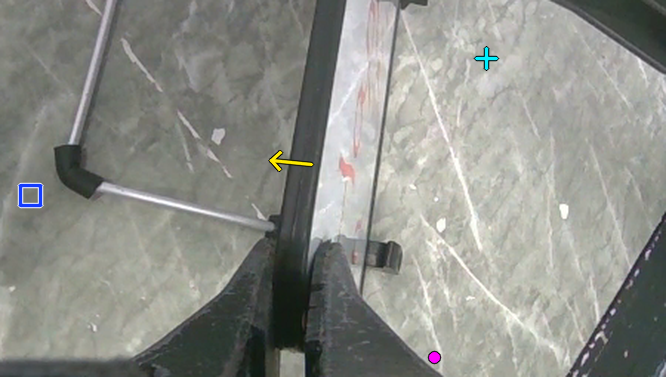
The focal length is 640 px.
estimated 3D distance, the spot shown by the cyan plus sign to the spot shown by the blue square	28.4 centimeters.
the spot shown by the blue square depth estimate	26.6 centimeters.
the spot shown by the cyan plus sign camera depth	41.3 centimeters.
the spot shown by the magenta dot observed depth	35.8 centimeters.
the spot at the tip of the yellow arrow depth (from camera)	32.5 centimeters.
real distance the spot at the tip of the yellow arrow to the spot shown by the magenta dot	14.3 centimeters.
